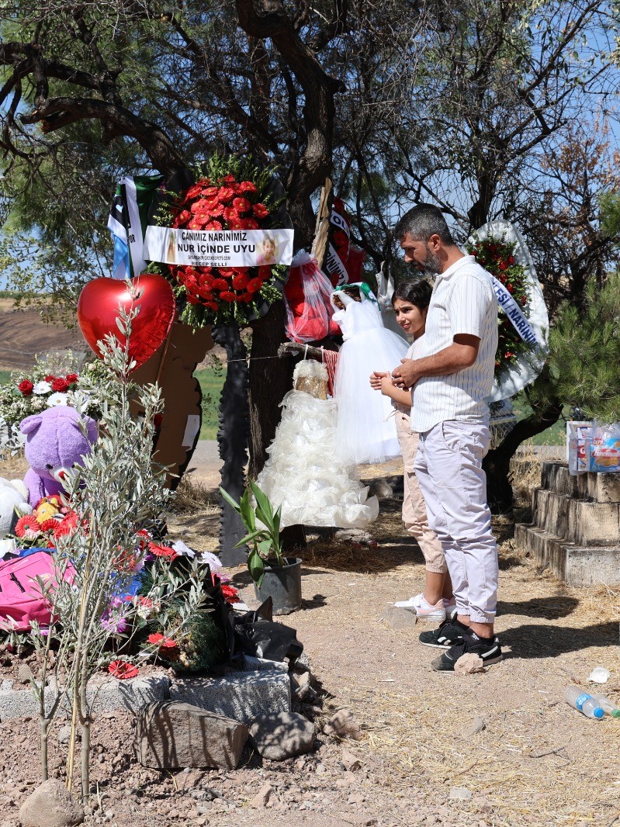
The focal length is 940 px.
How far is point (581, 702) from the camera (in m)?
3.947
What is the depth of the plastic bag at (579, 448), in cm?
636.7
